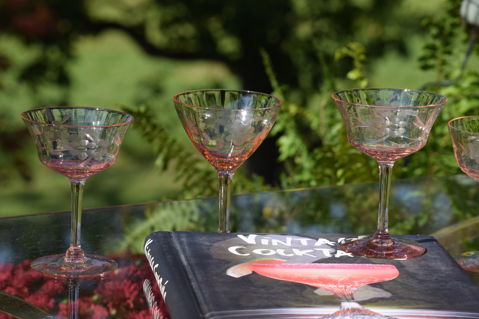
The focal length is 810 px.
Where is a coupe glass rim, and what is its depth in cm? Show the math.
Pixel: (390, 88)
Opposite edges: (331, 95), (447, 100)
Size in the image = sqrt((447 - 331)**2 + (100 - 95)**2) = 116 px
Physical size ~ 9.2 cm
Depth = focal length * physical size / size in the image = 810 * 9.2 / 116 = 64.2 cm
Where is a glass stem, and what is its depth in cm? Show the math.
Pixel: (76, 223)
Opposite edges: (74, 262), (77, 180)
Size in the image = sqrt((77 - 74)**2 + (262 - 180)**2) = 82 px
Physical size ~ 6.3 cm
Depth = focal length * physical size / size in the image = 810 * 6.3 / 82 = 62.2 cm
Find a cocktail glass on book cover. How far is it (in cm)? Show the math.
Pixel: (387, 144)
Opposite edges: (381, 257), (390, 88)
Size in the image = sqrt((390 - 381)**2 + (257 - 88)**2) = 169 px
Physical size ~ 13.5 cm
Depth = focal length * physical size / size in the image = 810 * 13.5 / 169 = 64.7 cm
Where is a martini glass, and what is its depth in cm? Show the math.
Pixel: (77, 163)
Opposite edges: (74, 275), (77, 108)
Size in the image = sqrt((77 - 74)**2 + (275 - 108)**2) = 167 px
Physical size ~ 12.6 cm
Depth = focal length * physical size / size in the image = 810 * 12.6 / 167 = 61.1 cm
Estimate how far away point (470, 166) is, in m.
0.660
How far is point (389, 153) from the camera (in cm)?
64.4
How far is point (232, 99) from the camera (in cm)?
68.5
